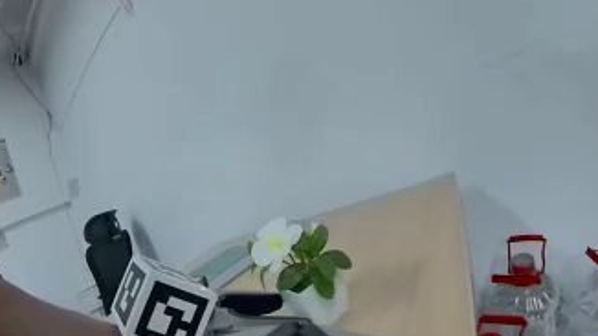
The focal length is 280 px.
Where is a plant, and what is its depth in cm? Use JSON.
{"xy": [296, 254], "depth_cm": 30.0}
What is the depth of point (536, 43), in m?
0.52
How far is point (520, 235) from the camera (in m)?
0.65
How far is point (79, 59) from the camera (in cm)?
147.6
